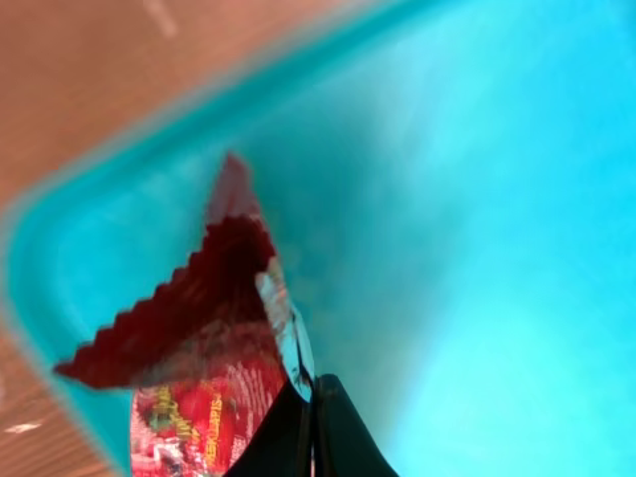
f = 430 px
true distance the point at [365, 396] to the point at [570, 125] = 0.154 m.
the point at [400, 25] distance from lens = 0.173 m.
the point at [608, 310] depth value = 0.196 m.
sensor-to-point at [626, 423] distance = 0.209 m.
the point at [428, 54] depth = 0.175 m.
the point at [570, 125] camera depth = 0.178 m.
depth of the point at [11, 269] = 0.209 m.
